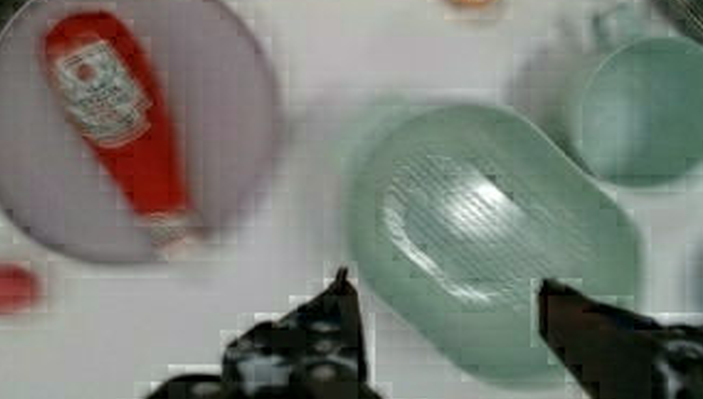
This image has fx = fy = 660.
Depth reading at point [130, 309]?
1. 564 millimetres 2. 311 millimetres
1
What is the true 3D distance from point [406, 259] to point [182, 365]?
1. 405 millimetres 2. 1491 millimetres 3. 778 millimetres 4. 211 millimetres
4
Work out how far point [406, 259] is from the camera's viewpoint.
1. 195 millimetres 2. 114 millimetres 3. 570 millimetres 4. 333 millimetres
3
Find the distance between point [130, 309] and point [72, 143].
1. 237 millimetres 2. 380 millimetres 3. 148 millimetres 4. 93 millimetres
3
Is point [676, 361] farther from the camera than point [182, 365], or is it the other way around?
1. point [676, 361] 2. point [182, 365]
2
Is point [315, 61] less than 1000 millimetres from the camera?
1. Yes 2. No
1
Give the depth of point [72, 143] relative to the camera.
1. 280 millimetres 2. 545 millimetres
2
